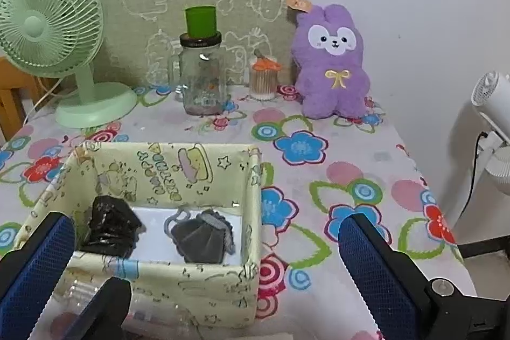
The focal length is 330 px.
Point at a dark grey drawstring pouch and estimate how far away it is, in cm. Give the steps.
Position in the image: (203, 238)
Edges: (168, 235), (232, 237)
Apparent size = sqrt((232 - 168)^2 + (237 - 235)^2) = 64 px
Actual size ≈ 6.3 cm
Depth = focal length * actual size / apparent size = 330 * 6.3 / 64 = 32.5 cm
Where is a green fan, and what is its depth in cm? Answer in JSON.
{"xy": [45, 15], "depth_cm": 44.7}
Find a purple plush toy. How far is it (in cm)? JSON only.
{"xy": [332, 83], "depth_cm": 53.9}
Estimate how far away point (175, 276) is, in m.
0.210
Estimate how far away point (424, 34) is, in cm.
60.0
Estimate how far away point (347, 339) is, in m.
0.229
